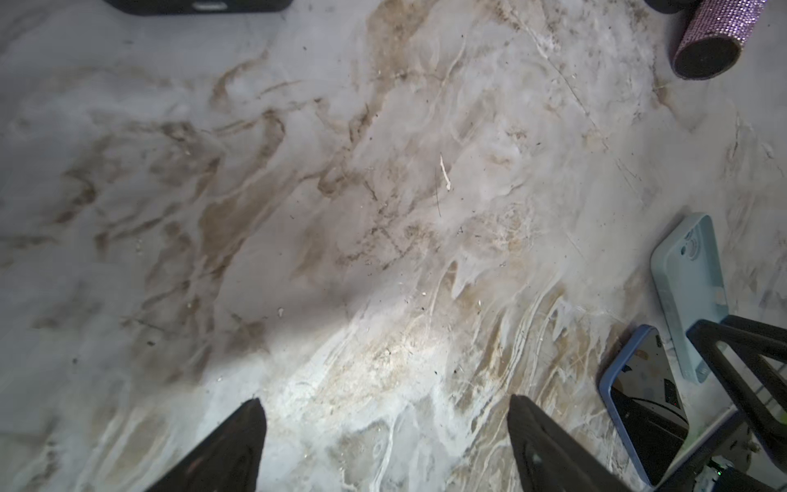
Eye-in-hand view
Is the pale teal case at (684, 260) at a distance of more than 20 inches from the gripper's fingertips, in a straight line? Return JSON.

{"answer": false}

Is the phone at (638, 388) positioned to the left of the end effector? Return JSON.

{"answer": false}

quick one: in the image, would the phone at (638, 388) go down or up to get to the pale teal case at (684, 260)? Return JSON.

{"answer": "up"}

If the camera-carrying gripper advances 2 inches, do the fingertips stop short of the point even with the phone at (638, 388)? Return JSON.

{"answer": true}

